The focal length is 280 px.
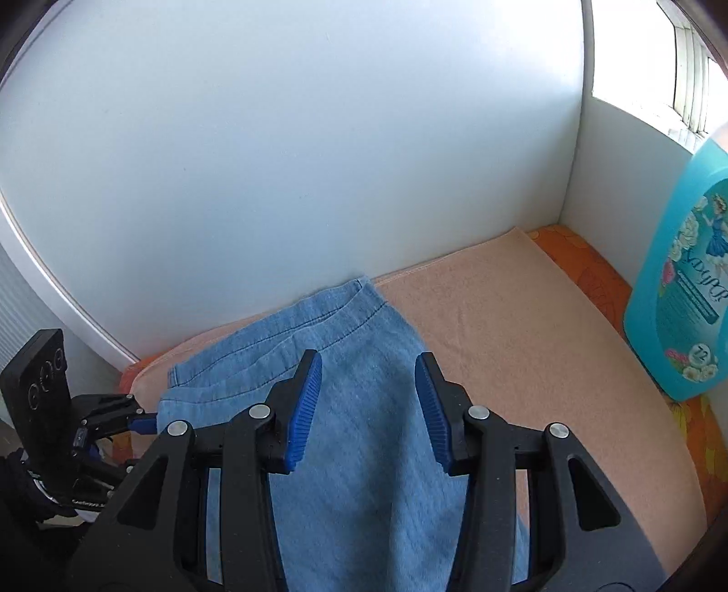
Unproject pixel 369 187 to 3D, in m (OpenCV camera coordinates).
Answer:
(0.004, -0.078, 0.206)

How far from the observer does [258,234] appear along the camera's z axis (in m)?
0.203

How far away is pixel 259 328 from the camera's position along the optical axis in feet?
0.829

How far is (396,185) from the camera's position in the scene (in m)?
0.212

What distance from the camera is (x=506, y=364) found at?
189 mm

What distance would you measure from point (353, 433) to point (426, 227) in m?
0.183

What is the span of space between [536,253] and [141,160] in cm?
36.0

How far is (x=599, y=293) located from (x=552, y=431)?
24.0 centimetres

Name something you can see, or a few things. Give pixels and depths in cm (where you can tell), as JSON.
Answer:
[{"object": "orange patterned cloth", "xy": [587, 269], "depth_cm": 24.1}, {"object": "turquoise detergent bottle", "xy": [683, 283]}, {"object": "white wall", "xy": [272, 136], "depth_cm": 15.5}, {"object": "pants", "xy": [364, 410], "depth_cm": 18.7}, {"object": "towel", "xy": [523, 328], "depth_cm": 20.8}]

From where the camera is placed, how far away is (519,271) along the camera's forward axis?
0.249 metres

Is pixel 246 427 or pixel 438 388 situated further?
pixel 438 388

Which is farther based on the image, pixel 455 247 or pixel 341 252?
pixel 455 247

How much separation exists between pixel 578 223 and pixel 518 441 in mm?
318

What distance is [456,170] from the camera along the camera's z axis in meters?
0.215

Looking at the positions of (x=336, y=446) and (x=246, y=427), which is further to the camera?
(x=336, y=446)

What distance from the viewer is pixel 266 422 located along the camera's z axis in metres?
0.075

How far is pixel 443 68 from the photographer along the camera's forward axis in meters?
0.147

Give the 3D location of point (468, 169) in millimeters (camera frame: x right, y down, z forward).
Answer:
(90, -105, 217)
